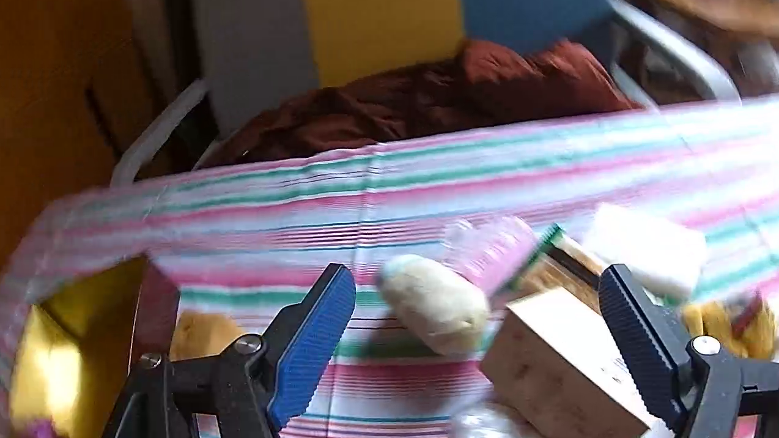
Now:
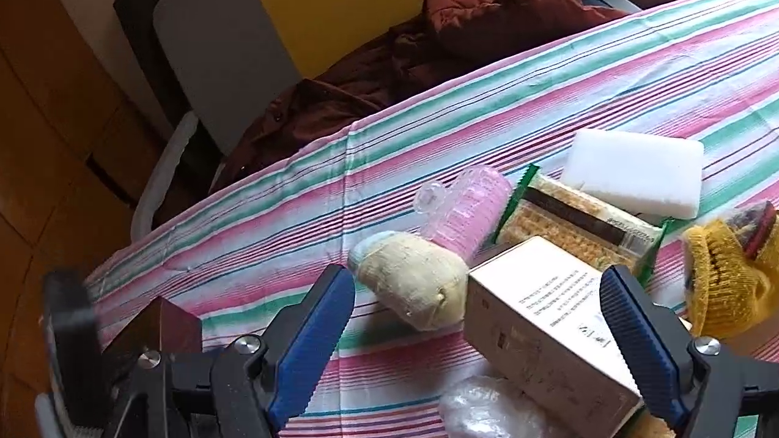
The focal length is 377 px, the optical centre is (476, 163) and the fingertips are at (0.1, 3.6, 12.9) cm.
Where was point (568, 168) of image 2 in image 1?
[587, 235]
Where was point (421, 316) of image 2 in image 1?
[442, 339]
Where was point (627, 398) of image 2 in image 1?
[633, 430]
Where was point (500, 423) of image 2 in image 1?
out of view
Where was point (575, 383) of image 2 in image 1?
[588, 414]
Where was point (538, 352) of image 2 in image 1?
[558, 384]
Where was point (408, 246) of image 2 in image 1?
[440, 273]
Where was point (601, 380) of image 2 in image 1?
[617, 411]
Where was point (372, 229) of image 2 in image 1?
[392, 250]
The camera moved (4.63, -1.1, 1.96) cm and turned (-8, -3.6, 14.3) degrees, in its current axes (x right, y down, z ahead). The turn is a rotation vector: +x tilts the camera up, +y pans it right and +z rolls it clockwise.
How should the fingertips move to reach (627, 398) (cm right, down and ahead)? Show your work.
Match in image 1: (633, 430)
Lens distortion: too large to triangulate
Depth by eye ≈ 11.4 cm
Right of the camera ≈ 5.7 cm
Down from the camera ≈ 8.9 cm
Offset = (right, down, depth) − fingertips = (5.7, 8.9, 11.4) − (0.1, 3.6, 12.9) = (5.6, 5.3, -1.5) cm
Between the fingers? no
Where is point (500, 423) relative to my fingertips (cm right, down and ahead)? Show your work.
Match in image 1: out of view, so can't triangulate
Depth by eye ≈ 14.1 cm
Right of the camera ≈ 1.1 cm
Down from the camera ≈ 11.8 cm
Offset = (right, down, depth) − fingertips = (1.1, 11.8, 14.1) − (0.1, 3.6, 12.9) = (1.0, 8.2, 1.2) cm
Between the fingers? no
